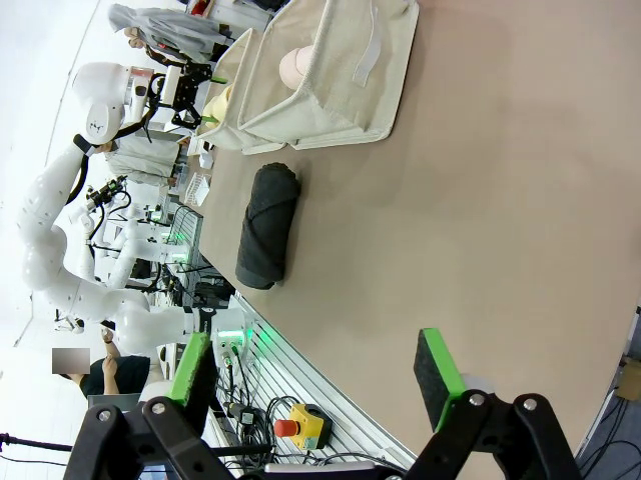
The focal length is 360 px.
Q1. Could you work out the distance between point column 383, row 345 and the grey towel located at column 267, row 229?
A1. 280 millimetres

Q2. Measure point column 21, row 303 to point column 299, row 38, straight line.
A2. 4495 millimetres

Q3. Distance, point column 197, row 259 to point column 325, row 29?
A3. 1923 millimetres

Q4. I'd like to know how much farther point column 197, row 259 is than point column 512, row 395 from where the camera is.
A4. 1843 millimetres

Q5. I'm checking: point column 56, row 90 further than 2000 millimetres from the camera?
A5. yes

Q6. Estimate the camera's range to the grey towel located at column 267, row 229.
A6. 580 millimetres

Q7. What's the distance to point column 325, row 29 from the camera position?
A7. 351 millimetres

Q8. How far into the scene is point column 21, row 303, counting from the camera?
A8. 3201 millimetres

